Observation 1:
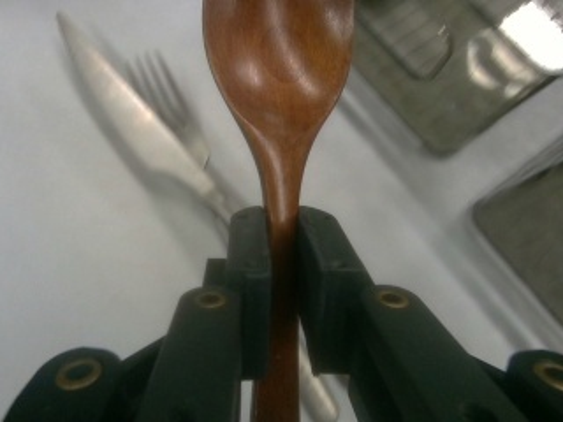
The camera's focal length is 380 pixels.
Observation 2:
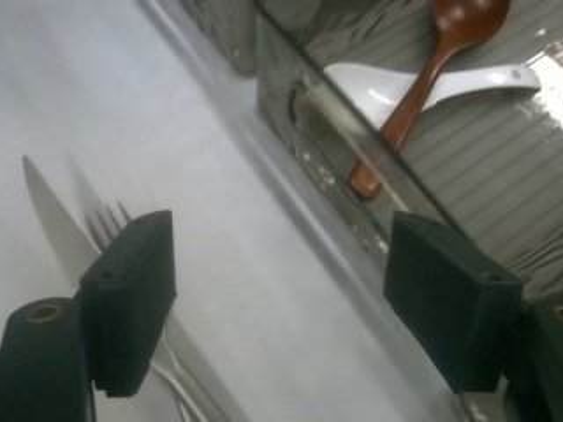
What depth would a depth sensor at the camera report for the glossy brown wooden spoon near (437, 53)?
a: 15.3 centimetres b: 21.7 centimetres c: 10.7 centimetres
b

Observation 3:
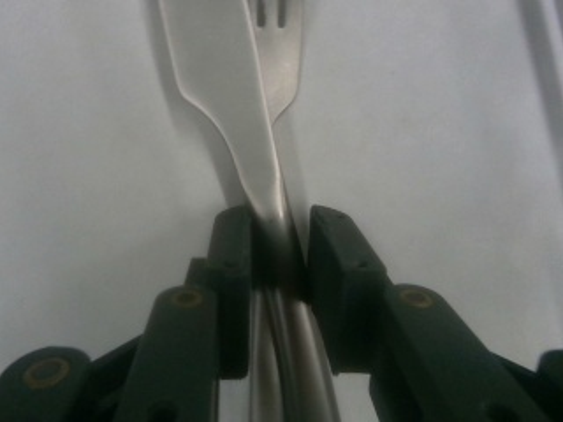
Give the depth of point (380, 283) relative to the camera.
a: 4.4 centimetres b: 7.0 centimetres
b

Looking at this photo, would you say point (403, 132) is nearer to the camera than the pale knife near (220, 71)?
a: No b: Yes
a

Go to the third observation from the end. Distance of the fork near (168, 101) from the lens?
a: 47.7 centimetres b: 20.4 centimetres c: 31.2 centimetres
b

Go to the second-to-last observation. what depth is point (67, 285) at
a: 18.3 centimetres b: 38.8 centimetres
a

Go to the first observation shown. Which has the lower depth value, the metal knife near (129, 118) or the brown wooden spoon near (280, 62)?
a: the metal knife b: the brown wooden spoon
b

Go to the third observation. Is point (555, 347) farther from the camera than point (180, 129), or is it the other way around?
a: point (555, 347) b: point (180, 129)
a

